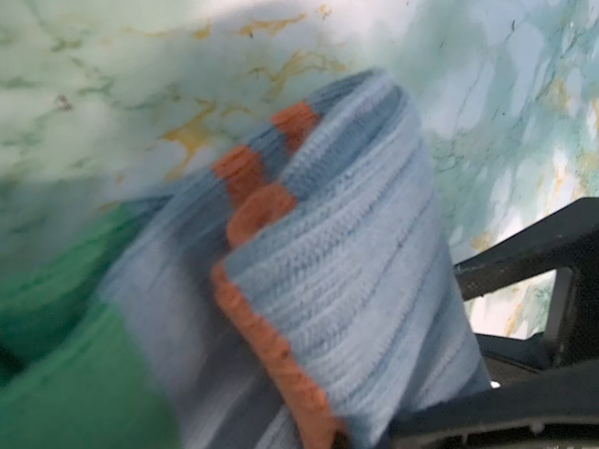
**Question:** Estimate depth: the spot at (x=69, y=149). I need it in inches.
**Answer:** Roughly 3.0 in

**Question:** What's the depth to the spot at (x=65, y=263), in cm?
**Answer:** Roughly 7.6 cm

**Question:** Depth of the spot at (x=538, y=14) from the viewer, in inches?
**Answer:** Roughly 7.4 in

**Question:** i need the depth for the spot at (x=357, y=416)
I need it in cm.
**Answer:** Roughly 8.4 cm

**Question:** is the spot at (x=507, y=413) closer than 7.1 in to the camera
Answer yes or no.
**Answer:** Yes

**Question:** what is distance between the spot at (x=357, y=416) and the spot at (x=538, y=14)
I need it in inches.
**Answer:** Roughly 7.6 in

